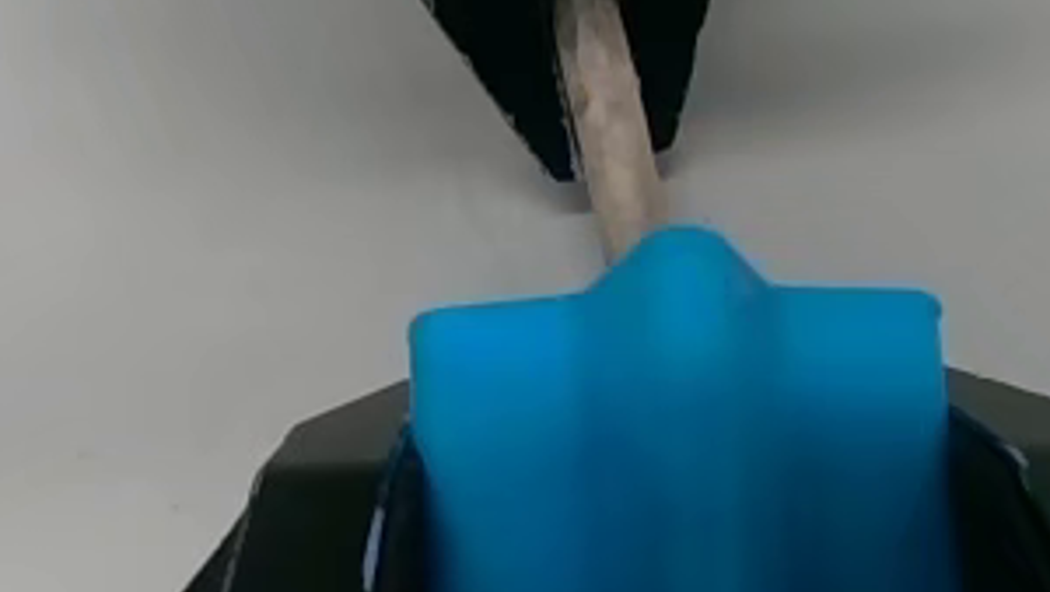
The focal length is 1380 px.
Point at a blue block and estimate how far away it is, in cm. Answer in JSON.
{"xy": [687, 537], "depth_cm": 7.3}
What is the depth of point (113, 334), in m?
0.104
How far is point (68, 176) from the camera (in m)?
0.109
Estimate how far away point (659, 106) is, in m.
0.095
